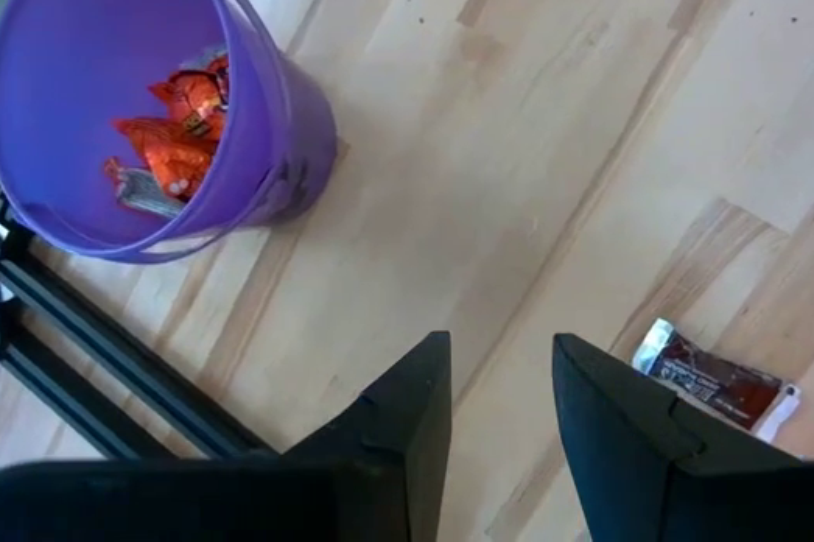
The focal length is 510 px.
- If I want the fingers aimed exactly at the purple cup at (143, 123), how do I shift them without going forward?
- left 19.5cm / up 3.4cm
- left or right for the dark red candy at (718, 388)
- right
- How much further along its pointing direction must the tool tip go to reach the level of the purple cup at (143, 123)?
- 20.7cm
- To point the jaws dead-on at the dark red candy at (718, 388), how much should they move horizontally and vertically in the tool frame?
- right 12.5cm / down 9.3cm
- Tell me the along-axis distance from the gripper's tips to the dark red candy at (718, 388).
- 12.6cm
